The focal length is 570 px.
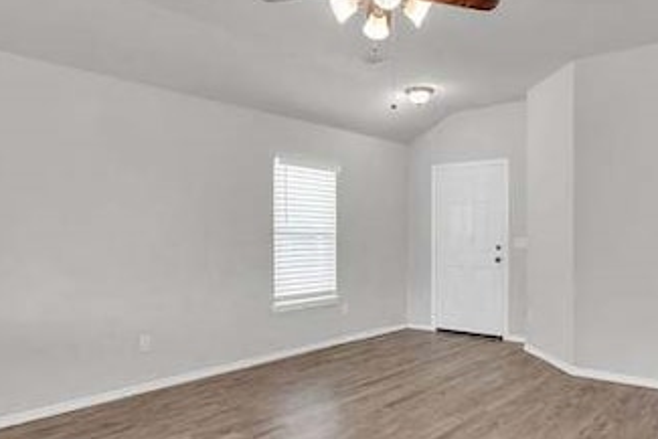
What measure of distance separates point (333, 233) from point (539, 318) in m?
2.44

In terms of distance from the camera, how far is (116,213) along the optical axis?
4.61 m

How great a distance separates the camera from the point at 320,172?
6401 millimetres

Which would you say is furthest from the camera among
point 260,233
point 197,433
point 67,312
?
point 260,233

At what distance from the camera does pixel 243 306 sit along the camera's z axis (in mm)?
5527

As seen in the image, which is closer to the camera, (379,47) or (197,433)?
(197,433)

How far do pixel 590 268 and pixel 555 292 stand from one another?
527 mm

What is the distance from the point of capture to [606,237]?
461 cm

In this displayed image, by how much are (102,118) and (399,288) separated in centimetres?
418

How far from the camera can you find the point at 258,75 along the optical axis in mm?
5041

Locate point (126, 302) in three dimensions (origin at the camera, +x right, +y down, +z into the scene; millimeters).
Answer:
(-1583, 671, 4656)

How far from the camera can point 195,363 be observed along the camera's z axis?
508 centimetres

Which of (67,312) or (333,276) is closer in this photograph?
(67,312)

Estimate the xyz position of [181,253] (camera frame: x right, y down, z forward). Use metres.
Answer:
(-1.25, 0.31, 5.05)

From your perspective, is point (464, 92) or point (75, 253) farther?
point (464, 92)

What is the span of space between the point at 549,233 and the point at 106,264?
388 cm

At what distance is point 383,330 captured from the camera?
7.06 metres

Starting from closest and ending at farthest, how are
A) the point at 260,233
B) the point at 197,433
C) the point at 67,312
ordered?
1. the point at 197,433
2. the point at 67,312
3. the point at 260,233

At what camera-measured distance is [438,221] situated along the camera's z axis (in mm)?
7115

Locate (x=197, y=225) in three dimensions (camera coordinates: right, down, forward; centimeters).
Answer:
(-114, 7, 519)

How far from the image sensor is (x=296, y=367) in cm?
541

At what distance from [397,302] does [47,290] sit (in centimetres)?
426

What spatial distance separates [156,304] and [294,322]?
63.6 inches
